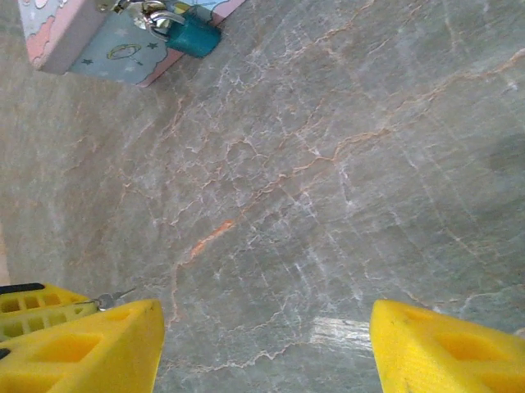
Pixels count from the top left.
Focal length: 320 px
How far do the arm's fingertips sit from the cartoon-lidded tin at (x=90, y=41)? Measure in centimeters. 18.6 cm
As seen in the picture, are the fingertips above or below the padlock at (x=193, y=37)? below
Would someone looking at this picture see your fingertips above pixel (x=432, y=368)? yes
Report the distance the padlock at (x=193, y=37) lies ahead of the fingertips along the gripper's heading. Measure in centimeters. 14.5 cm
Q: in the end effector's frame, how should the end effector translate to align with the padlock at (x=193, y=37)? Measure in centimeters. left 4.4 cm / up 7.3 cm
